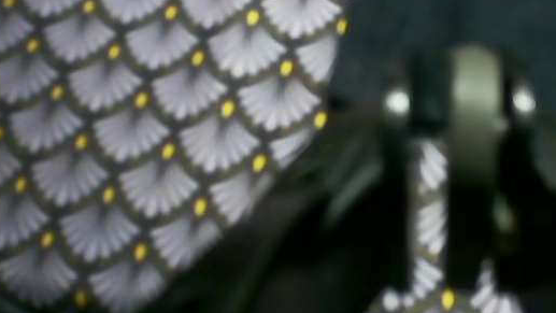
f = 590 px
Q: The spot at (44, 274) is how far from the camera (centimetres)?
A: 25.6
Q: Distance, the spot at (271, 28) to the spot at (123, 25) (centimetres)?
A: 6.7
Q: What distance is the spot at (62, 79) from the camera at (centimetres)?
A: 27.8
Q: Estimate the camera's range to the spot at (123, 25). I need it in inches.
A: 10.8
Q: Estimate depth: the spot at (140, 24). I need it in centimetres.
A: 27.1
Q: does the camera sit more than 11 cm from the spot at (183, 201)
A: Yes.
